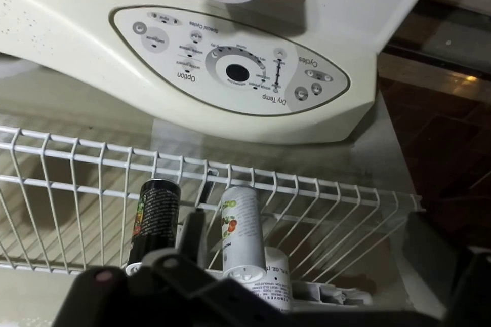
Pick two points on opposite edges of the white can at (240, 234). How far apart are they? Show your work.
Real size ≈ 3.7 cm
Edges: (222, 235), (261, 234)
Apparent size = √((261 − 222)² + (235 − 234)²) = 39 px
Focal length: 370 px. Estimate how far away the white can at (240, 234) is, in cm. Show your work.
Distance from the camera = focal length × real size / apparent size = 370 × 3.7 / 39 = 35.1 cm
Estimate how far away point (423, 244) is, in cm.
14.3
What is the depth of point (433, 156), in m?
1.971
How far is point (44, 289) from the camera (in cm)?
56.5
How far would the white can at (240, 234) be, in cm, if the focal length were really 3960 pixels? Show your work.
Distance from the camera = focal length × real size / apparent size = 3960 × 3.7 / 39 = 375.7 cm
